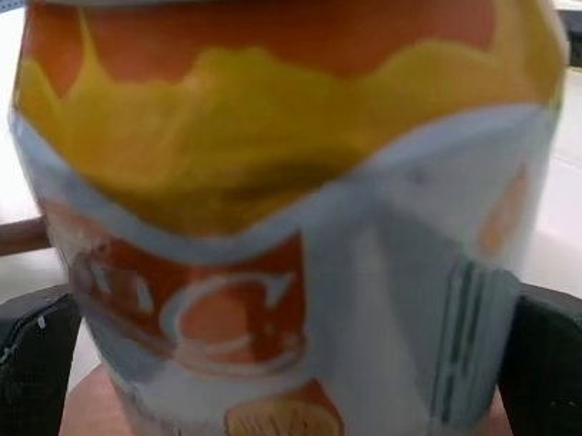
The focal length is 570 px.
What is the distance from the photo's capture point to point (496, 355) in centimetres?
7.6

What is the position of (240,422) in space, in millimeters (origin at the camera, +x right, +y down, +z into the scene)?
(-6, 24, 64)

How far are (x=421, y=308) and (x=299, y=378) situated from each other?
0.61 inches

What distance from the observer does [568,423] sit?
0.074m

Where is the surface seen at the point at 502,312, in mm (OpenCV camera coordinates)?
(26, 12, 72)

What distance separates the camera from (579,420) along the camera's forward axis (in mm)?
72

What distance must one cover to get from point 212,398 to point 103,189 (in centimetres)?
2.7

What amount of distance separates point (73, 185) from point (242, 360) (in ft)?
0.086

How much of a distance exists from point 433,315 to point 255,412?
0.90 inches

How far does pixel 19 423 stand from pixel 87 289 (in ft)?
0.063

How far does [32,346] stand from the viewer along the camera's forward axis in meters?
0.070

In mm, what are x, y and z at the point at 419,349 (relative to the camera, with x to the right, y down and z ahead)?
(15, 15, 66)

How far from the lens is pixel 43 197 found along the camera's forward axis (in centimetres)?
6.3

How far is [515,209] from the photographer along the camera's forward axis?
6.7 cm

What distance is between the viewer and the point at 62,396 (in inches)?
3.10

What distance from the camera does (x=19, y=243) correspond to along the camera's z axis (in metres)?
0.199

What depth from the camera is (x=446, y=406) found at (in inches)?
2.91

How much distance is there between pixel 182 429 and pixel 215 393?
1.0cm
